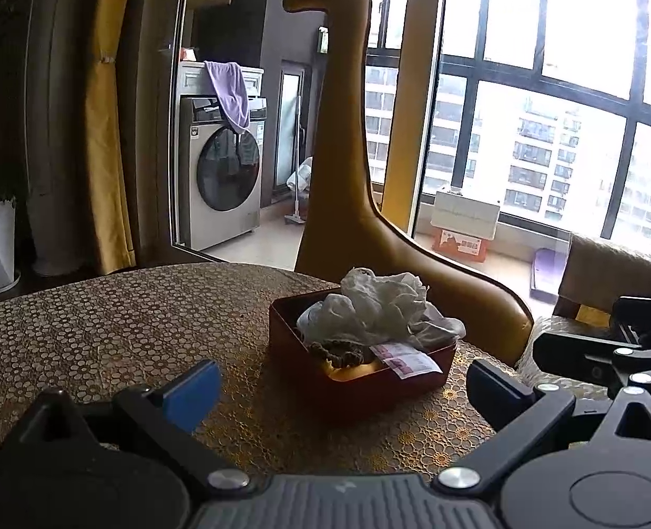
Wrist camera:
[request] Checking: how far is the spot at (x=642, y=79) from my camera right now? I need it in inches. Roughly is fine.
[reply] 65 inches, roughly.
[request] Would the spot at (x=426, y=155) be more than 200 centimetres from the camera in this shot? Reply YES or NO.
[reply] NO
